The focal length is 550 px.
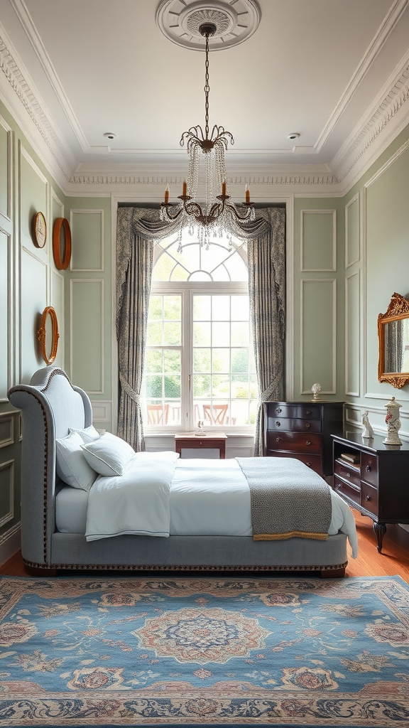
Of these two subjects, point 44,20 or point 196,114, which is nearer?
point 44,20

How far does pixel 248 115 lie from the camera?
4.91 meters

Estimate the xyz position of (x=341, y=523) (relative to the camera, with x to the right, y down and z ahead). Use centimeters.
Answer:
(84, 97, 339)

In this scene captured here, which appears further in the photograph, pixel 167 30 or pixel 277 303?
pixel 277 303

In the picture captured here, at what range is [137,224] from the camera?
20.0 feet

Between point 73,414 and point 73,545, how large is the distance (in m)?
1.30

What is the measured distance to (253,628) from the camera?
2.70m

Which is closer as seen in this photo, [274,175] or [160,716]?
[160,716]

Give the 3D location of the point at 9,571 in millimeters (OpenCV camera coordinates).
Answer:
(-1256, 1334, 3574)

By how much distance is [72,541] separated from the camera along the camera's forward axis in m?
3.36

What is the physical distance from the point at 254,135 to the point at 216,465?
317cm

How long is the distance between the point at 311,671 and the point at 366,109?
14.2 feet

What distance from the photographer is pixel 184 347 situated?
20.9 feet

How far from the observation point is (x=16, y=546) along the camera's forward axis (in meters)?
4.10

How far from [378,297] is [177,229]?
7.74ft

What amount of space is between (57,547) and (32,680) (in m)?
1.17

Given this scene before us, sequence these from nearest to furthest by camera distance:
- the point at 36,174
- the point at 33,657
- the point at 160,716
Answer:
1. the point at 160,716
2. the point at 33,657
3. the point at 36,174

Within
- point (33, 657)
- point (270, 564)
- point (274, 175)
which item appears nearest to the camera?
point (33, 657)

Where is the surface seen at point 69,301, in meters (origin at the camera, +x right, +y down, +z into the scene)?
(-1.47, -0.68, 6.04)

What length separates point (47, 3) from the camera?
11.1ft

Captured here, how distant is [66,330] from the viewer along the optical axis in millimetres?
5984

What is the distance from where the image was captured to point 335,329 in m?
6.10

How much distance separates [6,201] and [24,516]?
221cm
